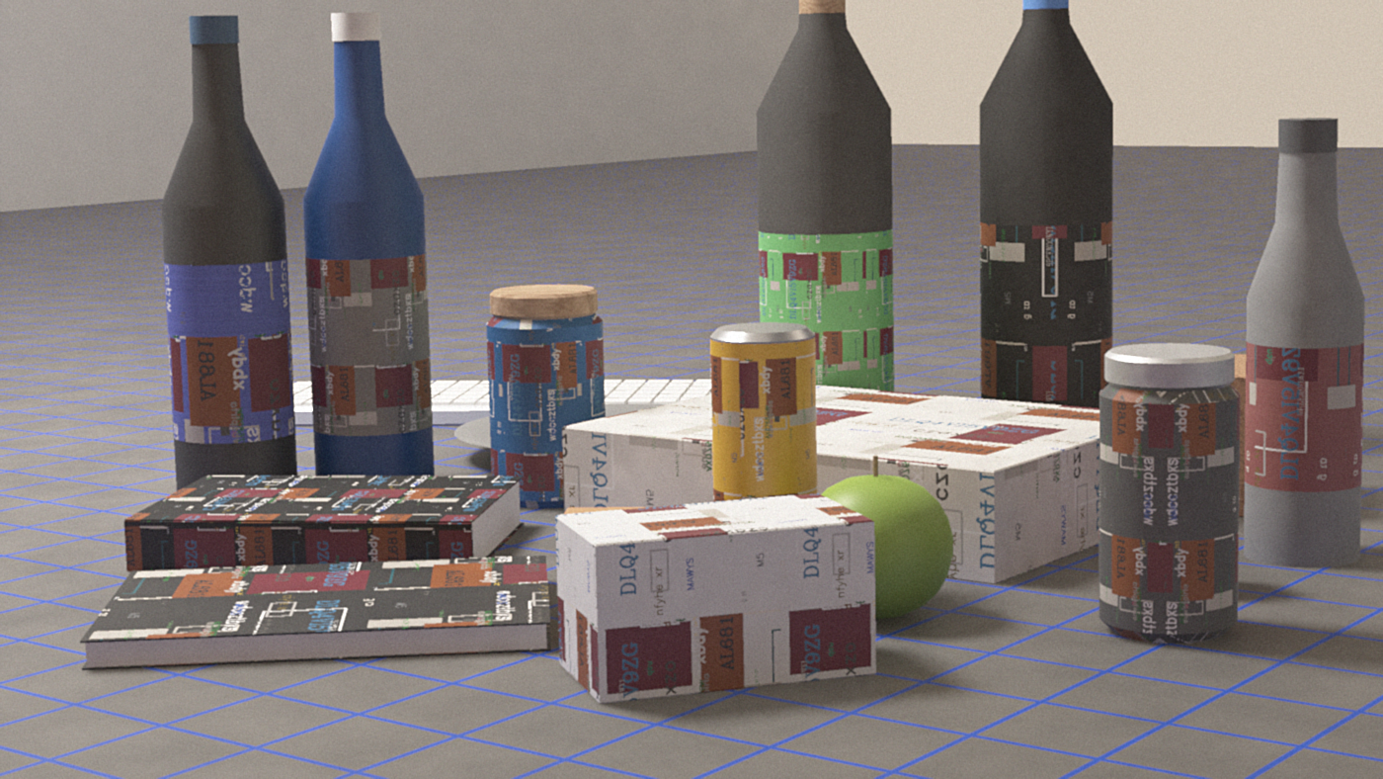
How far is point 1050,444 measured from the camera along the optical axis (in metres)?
1.258

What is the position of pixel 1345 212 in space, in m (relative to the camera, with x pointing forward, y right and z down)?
(3.646, 1.022, -0.277)

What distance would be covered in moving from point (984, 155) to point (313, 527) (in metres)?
0.544

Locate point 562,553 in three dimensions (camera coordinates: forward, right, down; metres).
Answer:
(1.035, -0.057, 0.073)

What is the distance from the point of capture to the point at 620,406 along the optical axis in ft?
5.578

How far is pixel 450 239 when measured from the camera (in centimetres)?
350.3

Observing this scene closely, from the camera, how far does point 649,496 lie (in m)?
1.322

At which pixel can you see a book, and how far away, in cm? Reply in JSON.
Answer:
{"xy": [322, 521], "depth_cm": 125.1}

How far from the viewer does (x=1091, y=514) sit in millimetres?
1272

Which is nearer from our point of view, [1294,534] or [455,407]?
[1294,534]

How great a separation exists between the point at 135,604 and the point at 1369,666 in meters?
0.577

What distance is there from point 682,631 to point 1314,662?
28.1 centimetres

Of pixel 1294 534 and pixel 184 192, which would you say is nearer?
pixel 1294 534

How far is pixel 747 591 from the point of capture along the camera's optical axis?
1.003m

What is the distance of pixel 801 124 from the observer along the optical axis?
1481 millimetres

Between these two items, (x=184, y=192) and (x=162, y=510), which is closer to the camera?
(x=162, y=510)

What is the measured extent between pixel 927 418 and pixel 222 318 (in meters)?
0.435

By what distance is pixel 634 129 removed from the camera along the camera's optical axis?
590.0 centimetres
